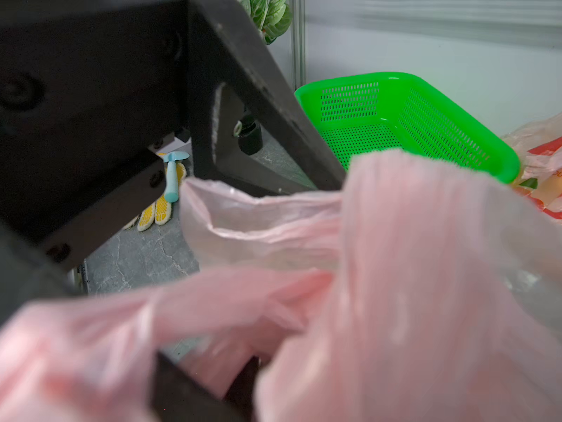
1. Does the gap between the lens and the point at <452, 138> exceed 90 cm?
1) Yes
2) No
2
